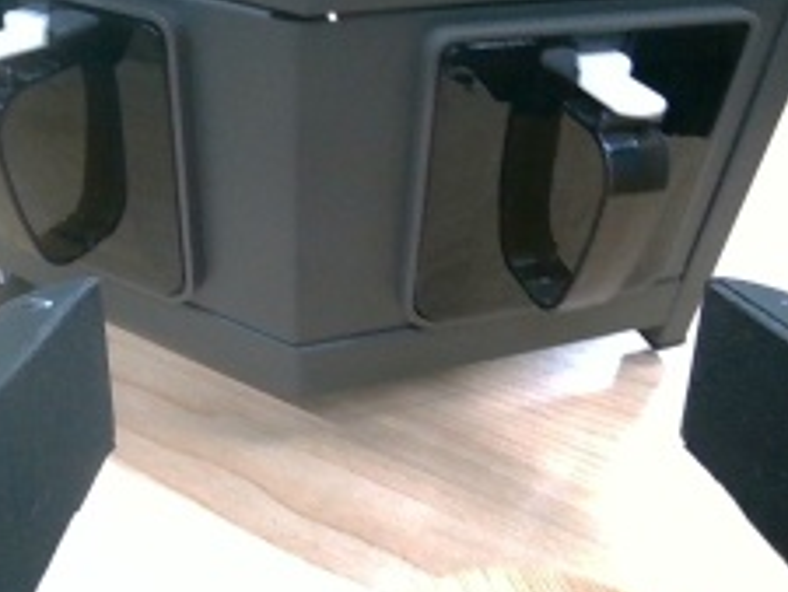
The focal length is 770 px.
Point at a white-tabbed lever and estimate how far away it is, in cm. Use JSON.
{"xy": [597, 68], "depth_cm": 16.3}
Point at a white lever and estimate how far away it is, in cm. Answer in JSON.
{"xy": [19, 36], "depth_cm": 16.8}
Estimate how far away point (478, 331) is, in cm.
21.1
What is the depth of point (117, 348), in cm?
24.7
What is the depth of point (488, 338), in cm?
21.5
